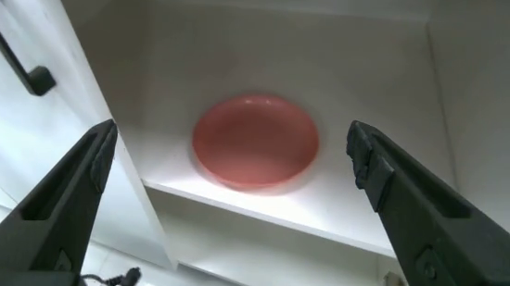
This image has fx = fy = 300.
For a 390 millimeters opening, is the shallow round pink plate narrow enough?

Yep.

